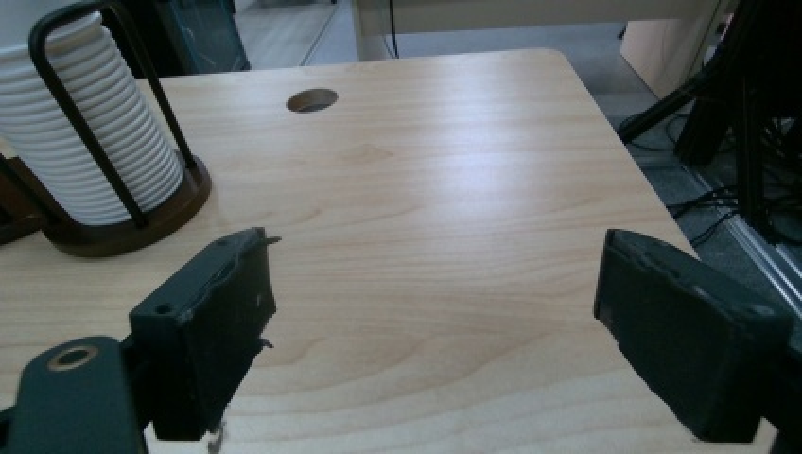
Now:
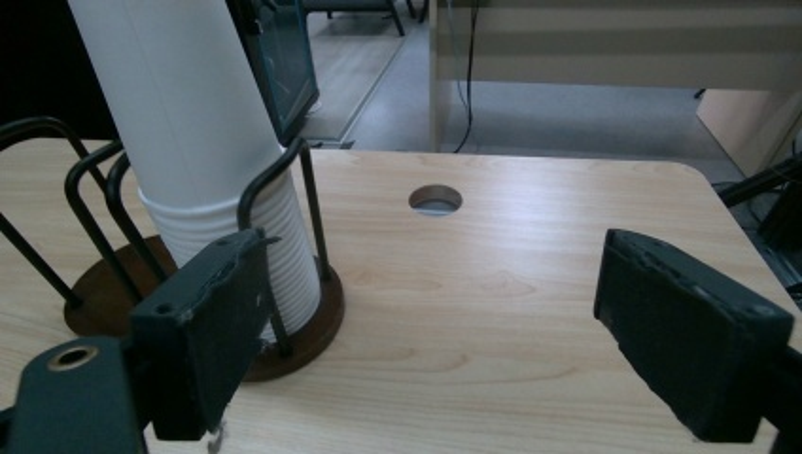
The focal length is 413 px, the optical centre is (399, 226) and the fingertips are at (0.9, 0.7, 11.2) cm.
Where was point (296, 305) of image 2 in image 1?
[151, 187]
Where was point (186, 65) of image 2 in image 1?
out of view
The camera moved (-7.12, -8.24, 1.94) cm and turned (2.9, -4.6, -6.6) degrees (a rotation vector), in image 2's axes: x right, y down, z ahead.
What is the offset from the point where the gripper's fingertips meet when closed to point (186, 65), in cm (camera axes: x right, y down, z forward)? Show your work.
Same point in image 1: out of view, so can't triangulate
Depth ≈ 16.0 cm
Right of the camera ≈ -8.4 cm
Down from the camera ≈ -6.3 cm
From the fingertips = (right, down, depth) − fingertips = (-8.4, -6.3, 16.0) − (0.9, 0.7, 11.2) = (-9.3, -7.0, 4.8) cm
Is that point where the fingertips would close? no
